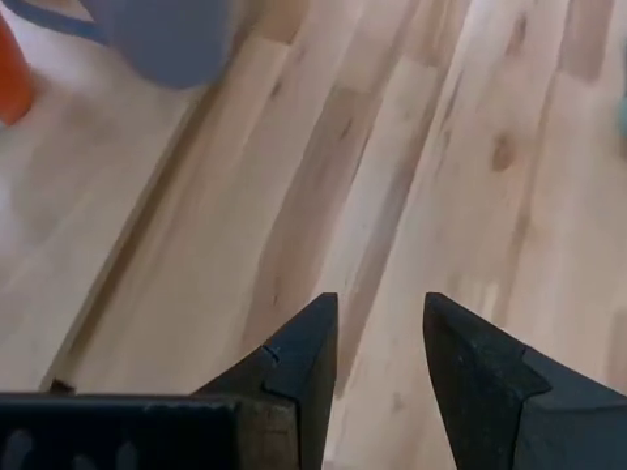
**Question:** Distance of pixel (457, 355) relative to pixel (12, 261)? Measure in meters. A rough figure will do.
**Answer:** 0.27 m.

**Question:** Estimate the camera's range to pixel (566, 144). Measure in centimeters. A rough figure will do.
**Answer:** 34 cm.

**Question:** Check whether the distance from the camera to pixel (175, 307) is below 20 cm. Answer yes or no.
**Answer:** No.

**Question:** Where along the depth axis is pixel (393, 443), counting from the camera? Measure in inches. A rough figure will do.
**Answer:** 11 in.

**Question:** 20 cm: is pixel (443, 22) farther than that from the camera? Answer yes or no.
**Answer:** Yes.

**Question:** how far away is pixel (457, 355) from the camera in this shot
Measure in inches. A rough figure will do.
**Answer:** 3 in.

